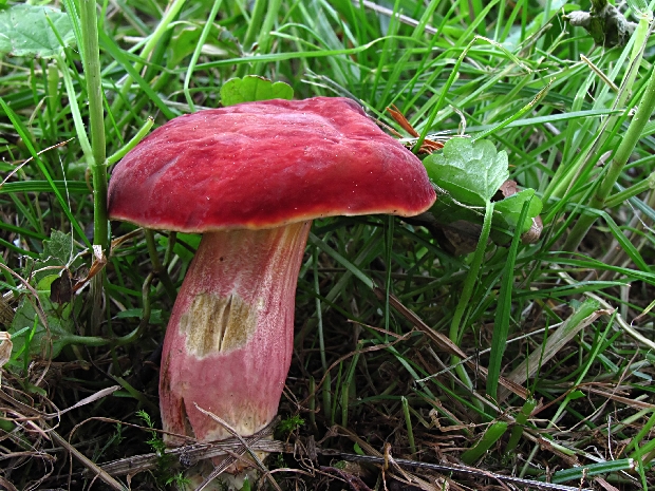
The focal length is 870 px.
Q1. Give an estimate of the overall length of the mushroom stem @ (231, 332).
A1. My estimate is 0.05 m.

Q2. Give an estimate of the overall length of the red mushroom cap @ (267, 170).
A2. My estimate is 0.06 m.

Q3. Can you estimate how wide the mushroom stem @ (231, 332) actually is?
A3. It's about 0.03 m across.

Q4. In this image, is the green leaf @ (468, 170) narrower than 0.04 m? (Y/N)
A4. Y.

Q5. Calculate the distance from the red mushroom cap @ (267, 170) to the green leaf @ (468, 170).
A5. My estimate is 0.06 m.

